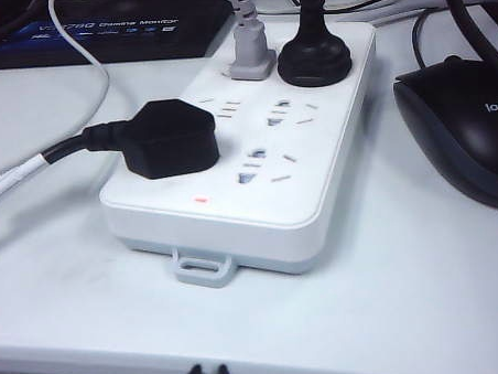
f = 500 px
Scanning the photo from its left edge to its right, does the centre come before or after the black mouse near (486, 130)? before
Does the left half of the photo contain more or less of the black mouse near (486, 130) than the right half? less
